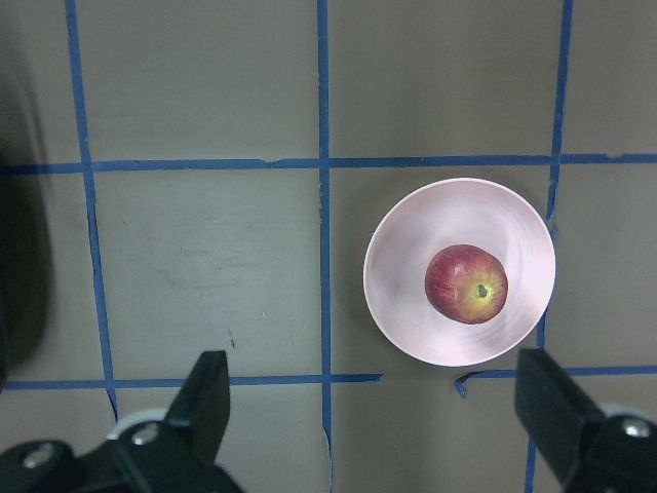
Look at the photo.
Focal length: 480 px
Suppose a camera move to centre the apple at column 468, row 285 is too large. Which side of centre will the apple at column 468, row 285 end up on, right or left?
left

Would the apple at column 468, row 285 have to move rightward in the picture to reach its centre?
no

